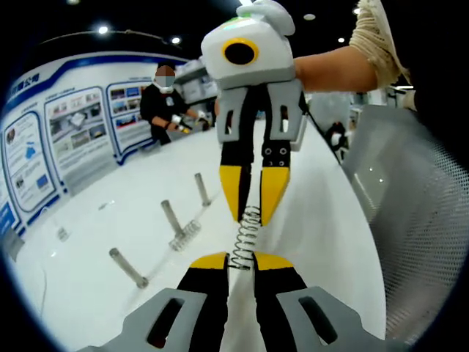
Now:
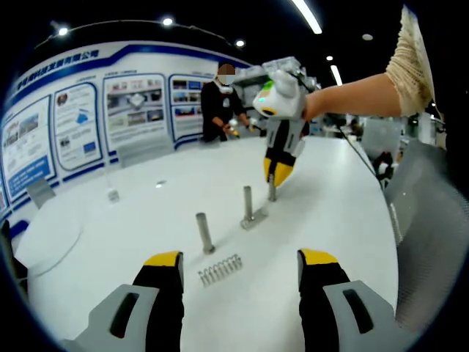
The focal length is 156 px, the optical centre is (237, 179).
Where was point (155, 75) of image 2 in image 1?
[93, 89]
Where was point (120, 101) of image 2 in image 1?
[62, 124]
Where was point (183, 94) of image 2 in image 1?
[122, 103]
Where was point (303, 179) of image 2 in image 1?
hidden
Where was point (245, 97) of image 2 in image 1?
[184, 94]
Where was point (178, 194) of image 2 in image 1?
[115, 218]
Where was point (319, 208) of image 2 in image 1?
hidden
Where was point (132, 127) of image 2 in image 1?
[77, 149]
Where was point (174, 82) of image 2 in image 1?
[112, 92]
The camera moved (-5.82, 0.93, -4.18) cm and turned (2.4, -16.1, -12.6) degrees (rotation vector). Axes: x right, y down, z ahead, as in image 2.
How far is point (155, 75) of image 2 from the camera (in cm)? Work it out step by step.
Match in image 1: (93, 89)
Lens distortion: too large to triangulate
Estimated depth ≈ 170.8 cm
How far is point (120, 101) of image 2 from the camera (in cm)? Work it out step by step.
Match in image 1: (62, 124)
Lens distortion: too large to triangulate
Estimated depth ≈ 143.3 cm
